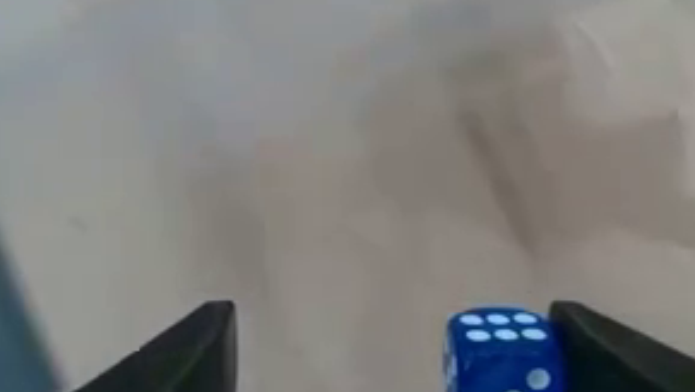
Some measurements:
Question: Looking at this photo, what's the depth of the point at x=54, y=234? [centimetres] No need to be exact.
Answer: Around 27 centimetres.

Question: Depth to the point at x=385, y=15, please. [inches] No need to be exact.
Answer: It's about 9 inches away.

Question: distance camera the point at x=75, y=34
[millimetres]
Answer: About 262 millimetres.

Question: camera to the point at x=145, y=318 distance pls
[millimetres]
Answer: I'd say 271 millimetres.

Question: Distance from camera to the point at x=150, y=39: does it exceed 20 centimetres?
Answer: Yep.

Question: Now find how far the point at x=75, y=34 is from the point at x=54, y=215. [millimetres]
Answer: About 63 millimetres apart.

